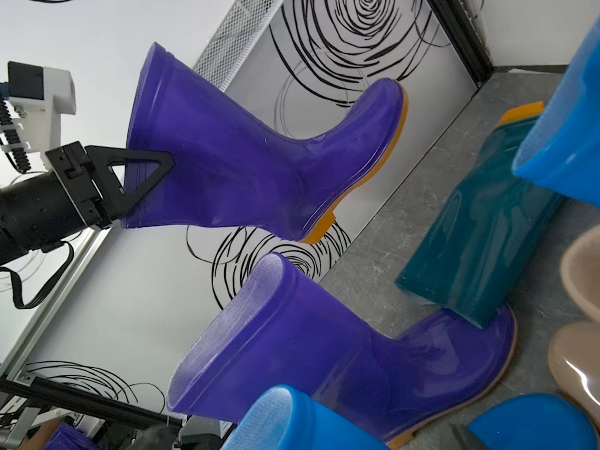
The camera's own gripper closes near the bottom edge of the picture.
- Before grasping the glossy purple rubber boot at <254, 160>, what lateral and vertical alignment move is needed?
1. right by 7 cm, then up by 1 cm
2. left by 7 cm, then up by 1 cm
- 2
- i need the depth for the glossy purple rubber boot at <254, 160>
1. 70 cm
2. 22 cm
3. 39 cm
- 3
